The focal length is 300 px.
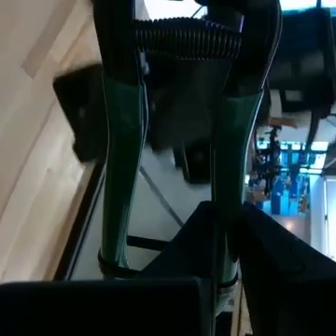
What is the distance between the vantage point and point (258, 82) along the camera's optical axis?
0.078 meters

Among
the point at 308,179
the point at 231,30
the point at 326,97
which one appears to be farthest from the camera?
the point at 308,179

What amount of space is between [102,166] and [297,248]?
0.516 meters

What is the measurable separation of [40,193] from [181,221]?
331.1 centimetres

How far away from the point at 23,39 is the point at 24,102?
7.8cm

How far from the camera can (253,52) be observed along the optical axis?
0.076 meters

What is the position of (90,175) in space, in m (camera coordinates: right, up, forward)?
(-0.133, -0.014, 0.549)

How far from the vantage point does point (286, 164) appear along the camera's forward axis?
13.443 ft

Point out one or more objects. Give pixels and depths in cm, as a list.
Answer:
- shears (228,154): 8.9 cm
- coil spring (185,37): 7.9 cm

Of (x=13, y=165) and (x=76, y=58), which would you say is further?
(x=76, y=58)

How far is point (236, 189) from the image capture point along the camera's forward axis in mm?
91

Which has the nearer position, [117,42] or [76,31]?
[117,42]

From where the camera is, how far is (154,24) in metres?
0.079

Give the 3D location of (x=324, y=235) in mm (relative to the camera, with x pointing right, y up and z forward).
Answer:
(2120, -921, 3904)

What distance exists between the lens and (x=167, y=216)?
3.249 metres

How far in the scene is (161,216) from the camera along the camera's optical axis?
308.2cm

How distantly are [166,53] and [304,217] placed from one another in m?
4.432

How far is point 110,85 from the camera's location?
0.087 metres
